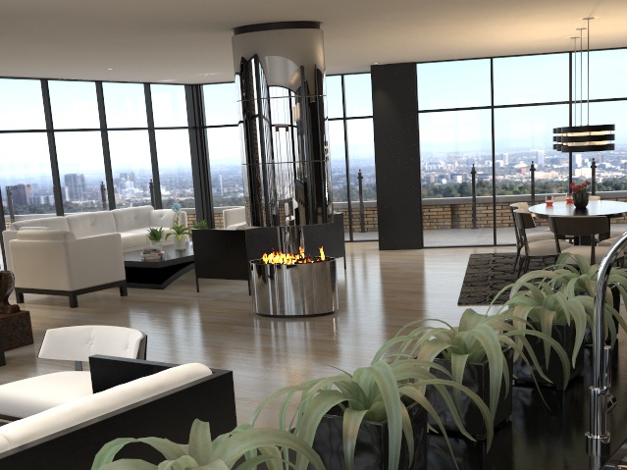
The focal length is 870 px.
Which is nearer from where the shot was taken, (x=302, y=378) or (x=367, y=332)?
(x=302, y=378)

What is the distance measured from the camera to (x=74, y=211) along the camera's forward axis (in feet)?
42.3

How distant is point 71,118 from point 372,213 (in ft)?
16.2

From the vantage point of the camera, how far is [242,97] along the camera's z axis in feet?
27.4

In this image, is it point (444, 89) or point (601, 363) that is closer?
point (601, 363)

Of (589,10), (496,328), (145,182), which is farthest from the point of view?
(145,182)

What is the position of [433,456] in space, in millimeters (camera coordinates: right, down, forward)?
(216, 399, 1525)

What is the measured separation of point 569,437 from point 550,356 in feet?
1.13

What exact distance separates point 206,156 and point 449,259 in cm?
516

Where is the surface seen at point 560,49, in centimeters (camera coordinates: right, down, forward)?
(341, -254, 1215)

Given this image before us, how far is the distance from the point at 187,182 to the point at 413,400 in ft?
45.0

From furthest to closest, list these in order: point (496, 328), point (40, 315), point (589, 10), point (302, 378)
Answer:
point (40, 315)
point (589, 10)
point (302, 378)
point (496, 328)

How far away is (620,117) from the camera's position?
40.7 feet

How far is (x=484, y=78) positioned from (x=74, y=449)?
1086 cm

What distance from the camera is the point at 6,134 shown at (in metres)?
12.0

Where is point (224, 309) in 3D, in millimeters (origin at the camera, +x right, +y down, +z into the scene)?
(-933, 784, 9083)

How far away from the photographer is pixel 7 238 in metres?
11.7

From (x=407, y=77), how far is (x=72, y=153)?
4997 mm

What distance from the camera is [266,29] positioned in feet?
26.7

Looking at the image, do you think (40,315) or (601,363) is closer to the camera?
(601,363)

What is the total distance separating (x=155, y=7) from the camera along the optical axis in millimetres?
6973

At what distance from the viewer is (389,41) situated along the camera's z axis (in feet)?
33.2

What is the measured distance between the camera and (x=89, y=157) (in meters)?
13.2
